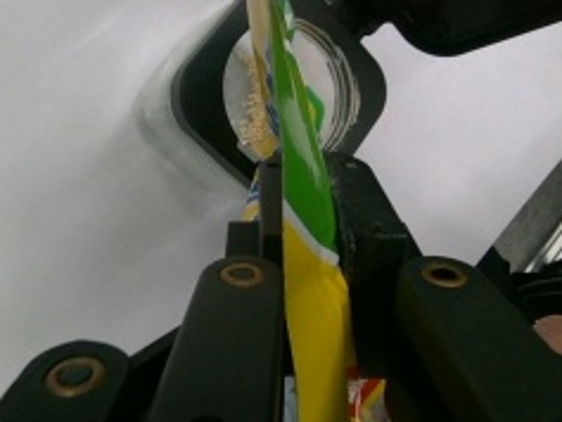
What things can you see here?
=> black gripper, colorful packet, clear container with dark rim, white surface
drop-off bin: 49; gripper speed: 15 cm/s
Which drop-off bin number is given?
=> bin 49
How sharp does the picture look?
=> somewhat soft and grainy
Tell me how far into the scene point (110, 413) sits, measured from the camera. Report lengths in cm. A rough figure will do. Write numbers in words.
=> Six centimetres.
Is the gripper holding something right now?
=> Yes, it has a colorful packet between its fingers.
